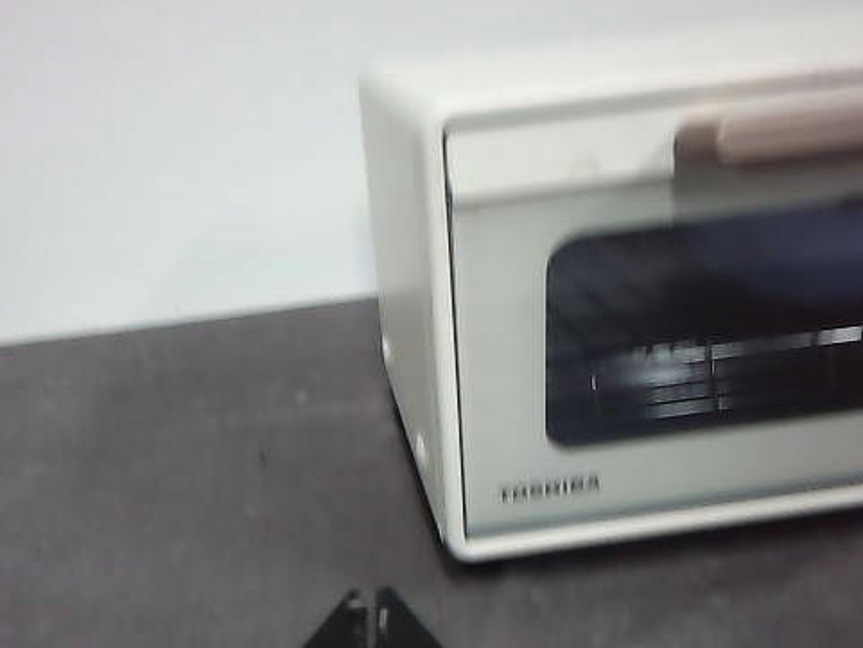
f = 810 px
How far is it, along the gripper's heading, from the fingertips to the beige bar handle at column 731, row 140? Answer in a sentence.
The remaining forward travel before the fingers are even with the beige bar handle at column 731, row 140 is 14.5 cm.
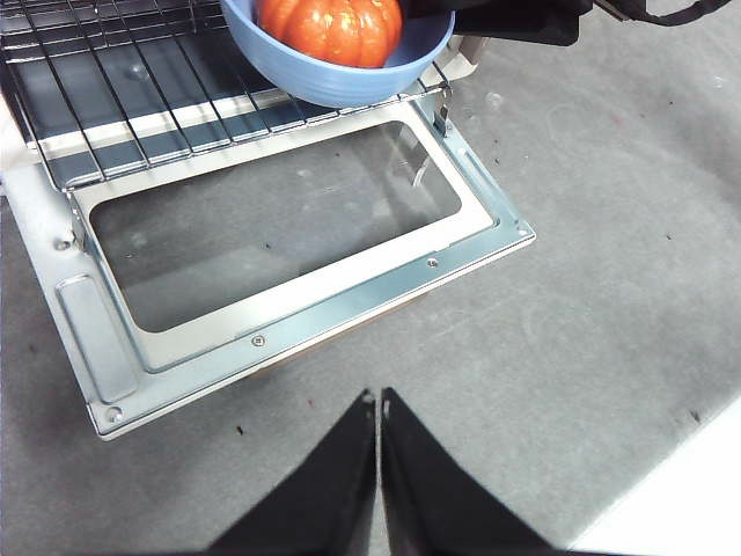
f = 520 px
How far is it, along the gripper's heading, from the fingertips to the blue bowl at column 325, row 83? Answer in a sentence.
The remaining forward travel before the fingers are even with the blue bowl at column 325, row 83 is 17.5 cm.
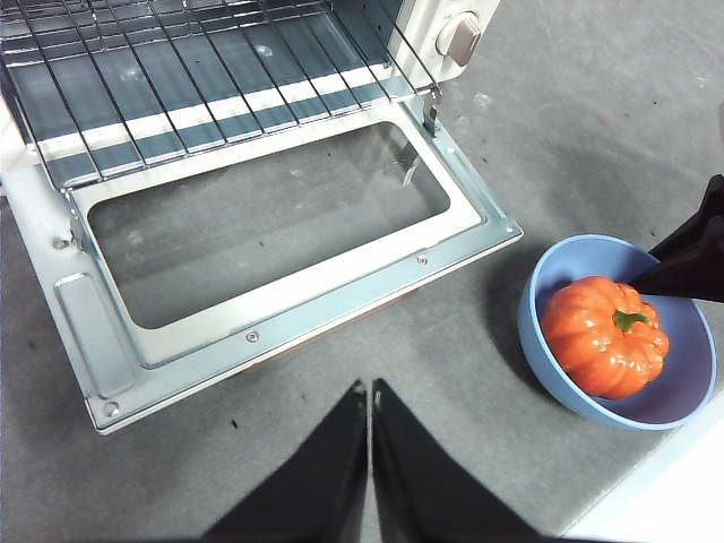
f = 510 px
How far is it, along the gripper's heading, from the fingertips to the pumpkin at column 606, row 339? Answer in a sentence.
The remaining forward travel before the fingers are even with the pumpkin at column 606, row 339 is 18.7 cm.
